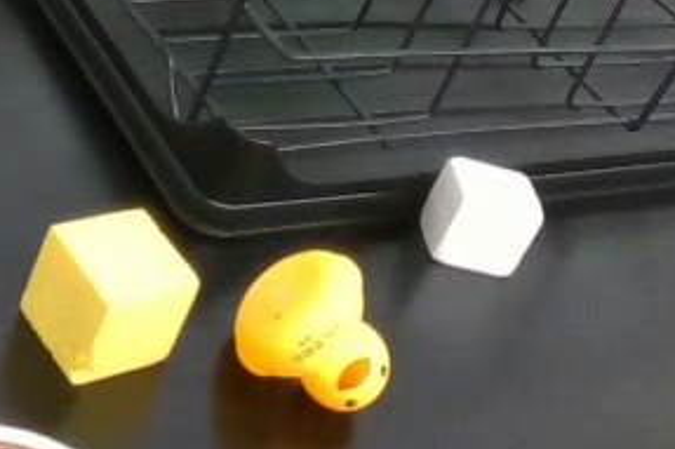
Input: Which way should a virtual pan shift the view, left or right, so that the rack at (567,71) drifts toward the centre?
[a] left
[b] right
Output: b
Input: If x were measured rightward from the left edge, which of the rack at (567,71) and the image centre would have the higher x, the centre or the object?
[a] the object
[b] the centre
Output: a
